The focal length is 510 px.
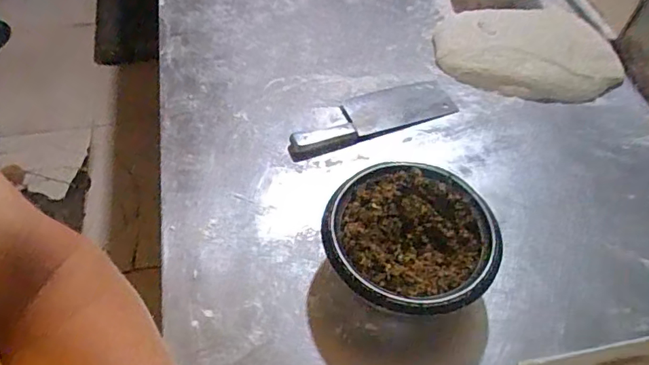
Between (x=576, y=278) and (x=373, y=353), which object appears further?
(x=576, y=278)

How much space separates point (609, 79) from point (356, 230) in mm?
536

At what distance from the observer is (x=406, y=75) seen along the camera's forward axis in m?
0.813

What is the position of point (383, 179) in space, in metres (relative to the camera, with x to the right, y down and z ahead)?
(0.070, -0.004, 0.599)

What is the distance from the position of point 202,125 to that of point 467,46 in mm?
434

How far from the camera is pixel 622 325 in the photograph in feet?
1.961

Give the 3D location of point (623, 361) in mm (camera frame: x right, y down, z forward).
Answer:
(309, 185, 524)

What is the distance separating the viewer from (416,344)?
0.578 metres

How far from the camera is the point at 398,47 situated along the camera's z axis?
863 millimetres

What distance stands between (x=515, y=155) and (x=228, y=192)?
416mm

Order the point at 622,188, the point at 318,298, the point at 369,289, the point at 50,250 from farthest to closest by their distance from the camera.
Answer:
the point at 622,188, the point at 318,298, the point at 369,289, the point at 50,250

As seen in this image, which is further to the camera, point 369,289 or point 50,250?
point 369,289

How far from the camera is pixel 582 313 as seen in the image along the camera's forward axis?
60.4 centimetres

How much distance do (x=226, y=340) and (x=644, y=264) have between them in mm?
533

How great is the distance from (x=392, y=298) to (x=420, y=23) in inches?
22.11

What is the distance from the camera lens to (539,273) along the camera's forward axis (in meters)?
0.636

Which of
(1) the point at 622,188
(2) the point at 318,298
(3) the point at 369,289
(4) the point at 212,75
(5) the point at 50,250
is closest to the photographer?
(5) the point at 50,250

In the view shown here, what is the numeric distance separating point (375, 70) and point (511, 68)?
212 millimetres

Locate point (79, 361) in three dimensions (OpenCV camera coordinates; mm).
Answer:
(-150, 109, 310)

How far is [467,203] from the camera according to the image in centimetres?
58.9

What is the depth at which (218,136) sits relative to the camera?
74.8cm

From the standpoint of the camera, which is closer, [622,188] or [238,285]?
[238,285]

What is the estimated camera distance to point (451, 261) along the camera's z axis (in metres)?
0.564
